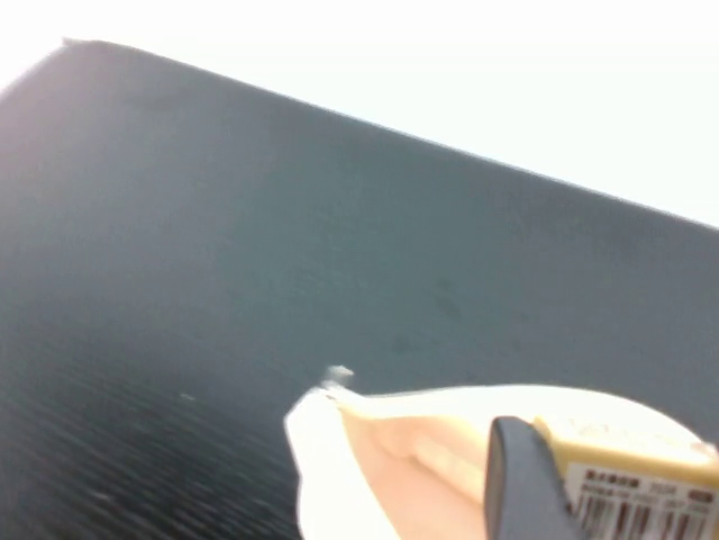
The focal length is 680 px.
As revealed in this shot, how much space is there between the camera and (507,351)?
340mm

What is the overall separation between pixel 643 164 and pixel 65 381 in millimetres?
344

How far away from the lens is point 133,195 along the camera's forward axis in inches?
17.28

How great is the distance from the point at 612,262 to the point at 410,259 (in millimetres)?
107

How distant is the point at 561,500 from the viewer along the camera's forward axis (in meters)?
0.086

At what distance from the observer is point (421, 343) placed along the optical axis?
34.8 centimetres

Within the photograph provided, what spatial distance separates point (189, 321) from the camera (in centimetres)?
37.4

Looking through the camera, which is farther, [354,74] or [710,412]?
[354,74]

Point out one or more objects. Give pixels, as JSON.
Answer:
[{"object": "tan-yellow eraser", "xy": [630, 467]}]

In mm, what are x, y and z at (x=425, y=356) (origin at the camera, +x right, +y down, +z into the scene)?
(34, 36, 344)

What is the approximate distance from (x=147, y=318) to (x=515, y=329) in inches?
7.83

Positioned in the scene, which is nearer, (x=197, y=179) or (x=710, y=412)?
(x=710, y=412)

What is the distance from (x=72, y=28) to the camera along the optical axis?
0.561m

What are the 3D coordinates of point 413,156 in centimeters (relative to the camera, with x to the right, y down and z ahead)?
(3.6, -8.0, 42.8)

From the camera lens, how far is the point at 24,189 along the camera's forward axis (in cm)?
45.6

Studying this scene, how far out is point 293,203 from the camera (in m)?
0.416

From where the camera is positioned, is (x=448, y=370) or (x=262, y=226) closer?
(x=448, y=370)

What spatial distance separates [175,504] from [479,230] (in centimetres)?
21.5
